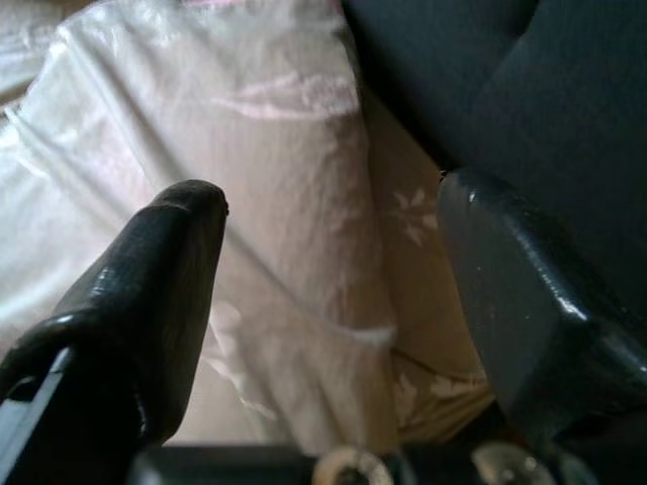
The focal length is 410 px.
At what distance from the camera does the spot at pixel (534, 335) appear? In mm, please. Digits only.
62
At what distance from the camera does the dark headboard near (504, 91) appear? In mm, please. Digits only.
357
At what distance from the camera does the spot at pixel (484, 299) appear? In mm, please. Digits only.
77
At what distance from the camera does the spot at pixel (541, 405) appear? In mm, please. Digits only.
63
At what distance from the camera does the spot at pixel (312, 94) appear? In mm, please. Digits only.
363
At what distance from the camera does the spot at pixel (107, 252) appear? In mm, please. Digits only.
63
